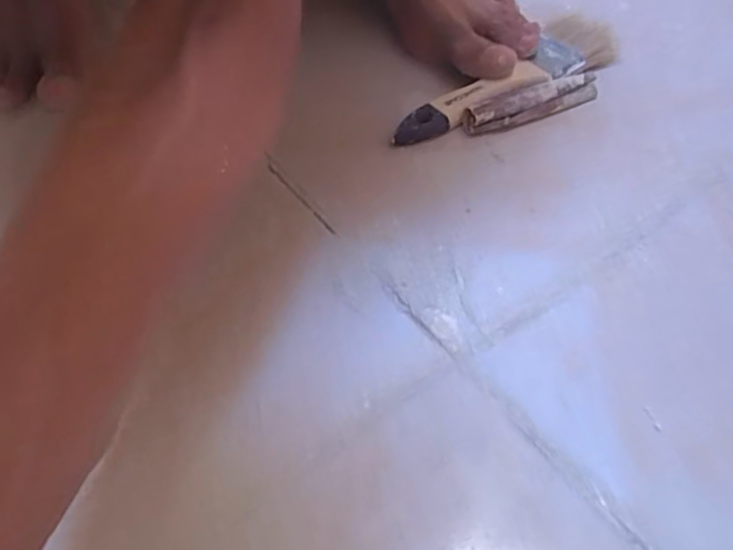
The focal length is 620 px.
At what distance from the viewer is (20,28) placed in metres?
0.461

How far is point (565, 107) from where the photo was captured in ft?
1.364

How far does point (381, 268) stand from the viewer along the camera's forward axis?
0.340 m

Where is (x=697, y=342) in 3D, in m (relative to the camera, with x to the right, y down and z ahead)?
(0.164, 0.034, 0.306)

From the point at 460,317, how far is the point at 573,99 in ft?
0.640

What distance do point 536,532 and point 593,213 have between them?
0.624 ft

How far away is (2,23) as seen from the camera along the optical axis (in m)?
0.465

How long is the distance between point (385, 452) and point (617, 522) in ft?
0.327

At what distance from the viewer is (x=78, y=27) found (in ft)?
1.533

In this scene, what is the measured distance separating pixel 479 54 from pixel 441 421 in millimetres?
262

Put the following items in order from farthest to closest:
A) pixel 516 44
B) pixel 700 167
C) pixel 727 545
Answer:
pixel 516 44
pixel 700 167
pixel 727 545

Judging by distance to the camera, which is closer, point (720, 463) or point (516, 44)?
point (720, 463)

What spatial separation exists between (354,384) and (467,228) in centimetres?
11.9

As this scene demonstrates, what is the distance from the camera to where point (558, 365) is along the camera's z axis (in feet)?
0.999

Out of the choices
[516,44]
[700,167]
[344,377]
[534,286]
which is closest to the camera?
[344,377]

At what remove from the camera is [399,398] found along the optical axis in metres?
0.292

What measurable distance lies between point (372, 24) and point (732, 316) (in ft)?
1.068

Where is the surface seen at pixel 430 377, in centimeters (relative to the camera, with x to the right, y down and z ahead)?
(3.1, 5.0, 30.0)

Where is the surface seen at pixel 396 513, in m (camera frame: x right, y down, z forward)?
(0.012, 0.100, 0.258)

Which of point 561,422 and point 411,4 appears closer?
point 561,422

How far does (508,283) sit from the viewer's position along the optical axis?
332 mm

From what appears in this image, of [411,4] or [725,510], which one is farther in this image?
[411,4]

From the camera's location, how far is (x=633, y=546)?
247 mm
